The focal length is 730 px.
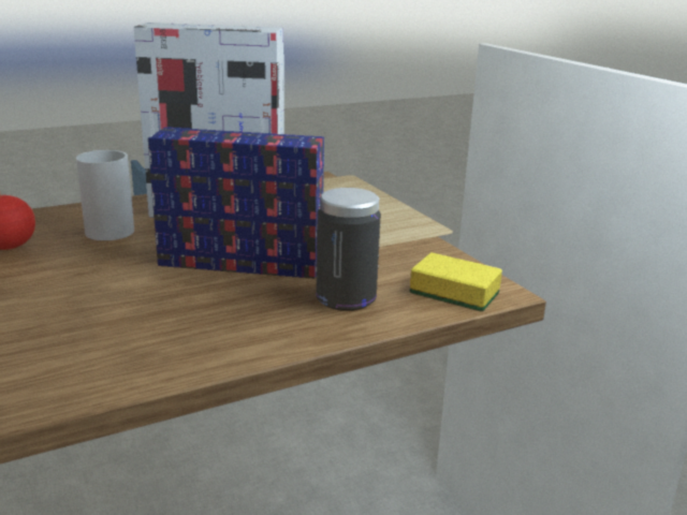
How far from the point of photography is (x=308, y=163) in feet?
2.886

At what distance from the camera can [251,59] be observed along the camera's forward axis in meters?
1.017

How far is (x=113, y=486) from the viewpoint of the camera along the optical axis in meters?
1.817

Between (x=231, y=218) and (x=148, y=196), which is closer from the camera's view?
(x=231, y=218)

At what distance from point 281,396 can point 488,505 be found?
0.745m

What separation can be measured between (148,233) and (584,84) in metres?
0.751

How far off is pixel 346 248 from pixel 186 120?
380mm

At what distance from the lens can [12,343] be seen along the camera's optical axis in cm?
77.1

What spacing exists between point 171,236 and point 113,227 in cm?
13.8

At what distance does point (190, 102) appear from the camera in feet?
3.438

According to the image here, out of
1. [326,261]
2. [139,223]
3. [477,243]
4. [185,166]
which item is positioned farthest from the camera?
[477,243]

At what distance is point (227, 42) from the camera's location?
39.77 inches

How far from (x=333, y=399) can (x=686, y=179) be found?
134.2 centimetres

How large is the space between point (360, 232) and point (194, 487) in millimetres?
1234

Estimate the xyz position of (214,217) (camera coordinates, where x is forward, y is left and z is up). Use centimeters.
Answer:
(92.3, 16.3, 5.1)

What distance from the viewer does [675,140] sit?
1.089m

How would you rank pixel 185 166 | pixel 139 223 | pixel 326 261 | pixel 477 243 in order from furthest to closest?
pixel 477 243 → pixel 139 223 → pixel 185 166 → pixel 326 261

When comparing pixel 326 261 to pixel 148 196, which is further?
pixel 148 196

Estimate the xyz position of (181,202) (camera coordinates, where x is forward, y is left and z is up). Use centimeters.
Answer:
(92.1, 20.3, 7.0)

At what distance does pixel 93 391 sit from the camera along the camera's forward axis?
69.7 centimetres

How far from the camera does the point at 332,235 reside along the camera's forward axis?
2.696 ft

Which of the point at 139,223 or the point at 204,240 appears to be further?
the point at 139,223

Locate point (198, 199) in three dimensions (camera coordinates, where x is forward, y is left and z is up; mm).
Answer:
(916, 182, 73)
